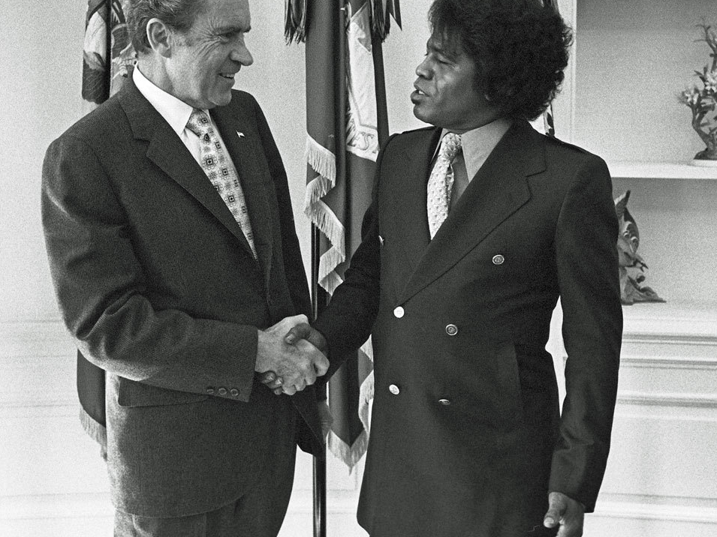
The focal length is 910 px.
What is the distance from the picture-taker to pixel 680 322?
8.99 feet

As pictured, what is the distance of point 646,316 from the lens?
2772 millimetres

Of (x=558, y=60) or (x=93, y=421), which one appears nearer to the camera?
(x=558, y=60)

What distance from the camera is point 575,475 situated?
149 cm

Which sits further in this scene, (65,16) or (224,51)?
(65,16)

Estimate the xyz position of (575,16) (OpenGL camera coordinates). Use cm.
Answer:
(64, 74, -268)

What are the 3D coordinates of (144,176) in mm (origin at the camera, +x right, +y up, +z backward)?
(-371, 159, -1571)

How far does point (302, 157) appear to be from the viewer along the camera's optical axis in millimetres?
2864

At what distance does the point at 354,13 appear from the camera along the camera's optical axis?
2429mm

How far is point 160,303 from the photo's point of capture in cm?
161

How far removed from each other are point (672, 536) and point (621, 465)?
0.27m

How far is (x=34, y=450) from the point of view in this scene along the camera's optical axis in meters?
2.83

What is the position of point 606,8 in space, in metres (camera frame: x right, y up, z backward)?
(0.79, 0.83, -2.93)

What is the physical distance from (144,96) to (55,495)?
1677 mm

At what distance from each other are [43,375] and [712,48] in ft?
7.51

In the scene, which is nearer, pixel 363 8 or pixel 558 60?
pixel 558 60

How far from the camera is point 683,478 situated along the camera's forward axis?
2.81m

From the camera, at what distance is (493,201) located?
1.55 m

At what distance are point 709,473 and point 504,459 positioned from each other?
151 cm

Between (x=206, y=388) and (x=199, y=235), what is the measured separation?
268 mm

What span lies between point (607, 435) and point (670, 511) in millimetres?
1482
